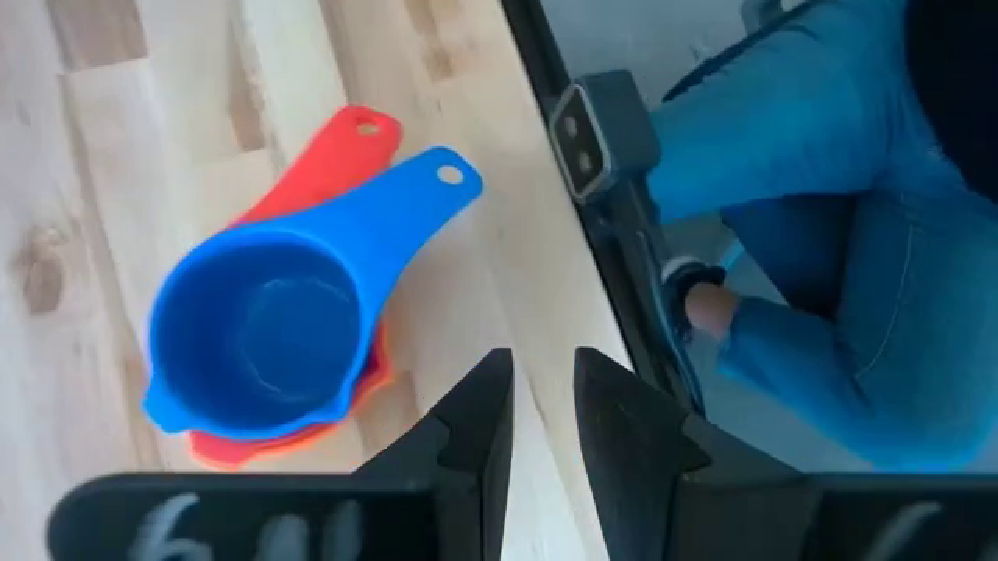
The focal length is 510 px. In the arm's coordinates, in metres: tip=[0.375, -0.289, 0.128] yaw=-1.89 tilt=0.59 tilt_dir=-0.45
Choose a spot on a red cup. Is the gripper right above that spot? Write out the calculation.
Red cup: pixel (320, 156)
Where the gripper would land: (499, 389)
Offset right in the picture ≈ -0.075 m
Offset up in the picture ≈ 0.087 m
Picture right, in the arm's axes = (cos(yaw), sin(yaw)) = (cos(-1.89), sin(-1.89)) = (-0.314, -0.949)
Picture up, in the arm's axes = (-sin(yaw), cos(yaw)) = (0.949, -0.314)
Move = offset right × picture right + offset up × picture up = -0.075 × (-0.314, -0.949) + 0.087 × (0.949, -0.314) = (0.106, 0.044) m
Target = tip + move = (0.375, -0.289) + (0.106, 0.044) = (0.481, -0.245) m
Length of the move = √(0.106² + 0.044²) = 0.115 m
Lined up (within 0.02 m)? 0.115 ≥ 0.02, so no
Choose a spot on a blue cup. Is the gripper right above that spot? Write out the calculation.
Blue cup: pixel (258, 334)
Where the gripper would land: (499, 389)
Offset right in the picture ≈ -0.103 m
Offset up in the picture ≈ 0.021 m
Picture right, in the arm's axes = (cos(yaw), sin(yaw)) = (cos(-1.89), sin(-1.89)) = (-0.314, -0.949)
Picture up, in the arm's axes = (-sin(yaw), cos(yaw)) = (0.949, -0.314)
Move = offset right × picture right + offset up × picture up = -0.103 × (-0.314, -0.949) + 0.021 × (0.949, -0.314) = (0.052, 0.091) m
Target = tip + move = (0.375, -0.289) + (0.052, 0.091) = (0.427, -0.198) m
Length of the move = √(0.052² + 0.091²) = 0.105 m
Lined up (within 0.02 m)? 0.105 ≥ 0.02, so no
